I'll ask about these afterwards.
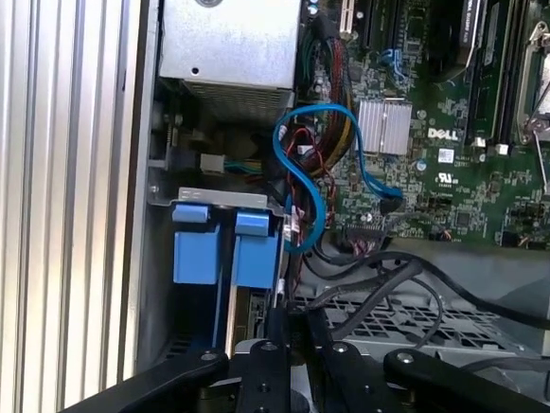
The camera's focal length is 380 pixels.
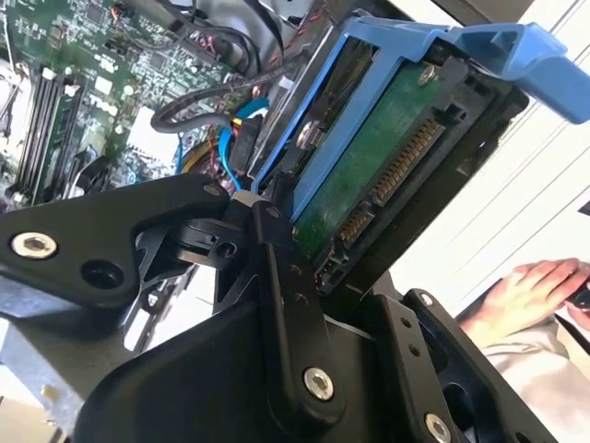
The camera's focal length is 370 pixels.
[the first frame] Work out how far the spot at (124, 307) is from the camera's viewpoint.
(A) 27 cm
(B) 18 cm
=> B
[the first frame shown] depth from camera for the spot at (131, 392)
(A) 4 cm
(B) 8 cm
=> B
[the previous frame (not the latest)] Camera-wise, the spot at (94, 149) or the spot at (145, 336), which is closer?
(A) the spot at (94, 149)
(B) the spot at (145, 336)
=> B
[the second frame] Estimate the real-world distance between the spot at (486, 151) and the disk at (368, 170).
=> 3 cm
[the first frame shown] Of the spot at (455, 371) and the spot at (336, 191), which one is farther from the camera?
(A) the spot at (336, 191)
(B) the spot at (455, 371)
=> A
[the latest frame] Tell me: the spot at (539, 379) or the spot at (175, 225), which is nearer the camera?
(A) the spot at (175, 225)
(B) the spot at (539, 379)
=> A
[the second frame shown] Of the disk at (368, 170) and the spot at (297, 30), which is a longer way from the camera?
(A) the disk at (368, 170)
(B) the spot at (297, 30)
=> B
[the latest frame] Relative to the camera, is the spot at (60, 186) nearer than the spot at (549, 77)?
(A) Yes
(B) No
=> B
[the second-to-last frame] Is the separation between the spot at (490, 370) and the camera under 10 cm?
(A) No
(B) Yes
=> A
